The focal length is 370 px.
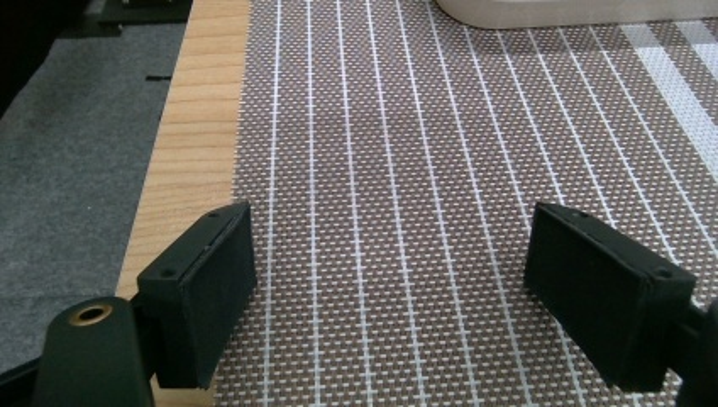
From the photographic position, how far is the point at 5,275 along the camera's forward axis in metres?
0.772

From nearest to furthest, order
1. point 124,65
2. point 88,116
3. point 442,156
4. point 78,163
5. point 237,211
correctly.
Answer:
1. point 237,211
2. point 442,156
3. point 78,163
4. point 88,116
5. point 124,65

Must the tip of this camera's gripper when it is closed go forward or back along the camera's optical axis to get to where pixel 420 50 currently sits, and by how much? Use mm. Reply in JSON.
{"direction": "forward", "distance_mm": 30}

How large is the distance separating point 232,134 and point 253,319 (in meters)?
0.064

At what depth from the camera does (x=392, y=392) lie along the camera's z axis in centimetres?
8.9

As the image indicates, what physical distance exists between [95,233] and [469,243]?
93.6cm

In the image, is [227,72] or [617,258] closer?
[617,258]

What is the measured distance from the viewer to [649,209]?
0.111 meters

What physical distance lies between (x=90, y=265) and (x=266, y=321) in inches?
34.47

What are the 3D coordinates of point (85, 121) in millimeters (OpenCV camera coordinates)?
(-713, -215, 950)

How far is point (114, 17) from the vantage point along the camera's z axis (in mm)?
1101

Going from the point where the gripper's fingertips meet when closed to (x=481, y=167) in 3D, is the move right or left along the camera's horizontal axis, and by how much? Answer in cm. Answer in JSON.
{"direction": "right", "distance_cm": 3.0}

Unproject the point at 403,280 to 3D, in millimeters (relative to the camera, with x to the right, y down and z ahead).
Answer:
(12, 21, 102)

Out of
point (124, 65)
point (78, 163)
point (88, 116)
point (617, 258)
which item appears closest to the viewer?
point (617, 258)

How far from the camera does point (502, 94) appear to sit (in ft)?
0.435

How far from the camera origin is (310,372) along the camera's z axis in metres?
0.092

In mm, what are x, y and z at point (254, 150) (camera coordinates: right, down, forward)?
(-35, -18, 123)

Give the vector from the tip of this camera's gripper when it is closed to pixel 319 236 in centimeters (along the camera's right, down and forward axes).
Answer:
(-2.1, 0.2, -0.5)

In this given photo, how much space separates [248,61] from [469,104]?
0.281ft

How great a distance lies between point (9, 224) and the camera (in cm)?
82.4

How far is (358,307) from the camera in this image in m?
0.099

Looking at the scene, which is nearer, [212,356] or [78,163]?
[212,356]

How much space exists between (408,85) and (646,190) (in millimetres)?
84

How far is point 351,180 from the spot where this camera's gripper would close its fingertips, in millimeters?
19

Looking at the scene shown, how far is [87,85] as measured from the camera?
3.299ft

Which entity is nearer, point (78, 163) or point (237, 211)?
point (237, 211)

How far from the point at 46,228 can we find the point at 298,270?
99.0 centimetres
